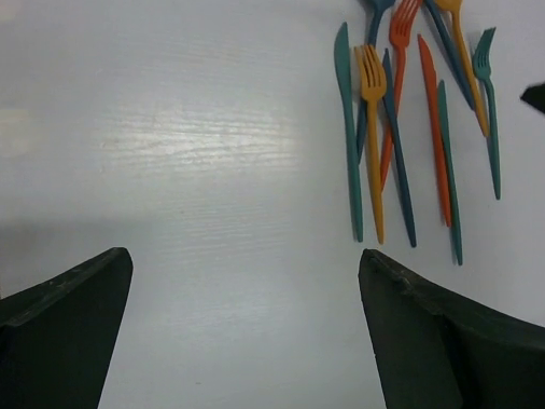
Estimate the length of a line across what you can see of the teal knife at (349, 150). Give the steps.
Physical size ≈ 18.1 cm
Endpoints: (339, 30), (358, 240)
Apparent size = √((358 − 339)² + (240 − 30)²) = 211 px
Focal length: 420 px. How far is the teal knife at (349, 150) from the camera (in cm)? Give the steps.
Depth = focal length × physical size / apparent size = 420 × 18.1 / 211 = 36.0 cm
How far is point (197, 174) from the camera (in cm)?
31.5
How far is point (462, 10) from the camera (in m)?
0.404
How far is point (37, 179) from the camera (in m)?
0.271
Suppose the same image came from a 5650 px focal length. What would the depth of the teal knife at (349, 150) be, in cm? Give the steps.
Depth = focal length × physical size / apparent size = 5650 × 18.1 / 211 = 484.7 cm
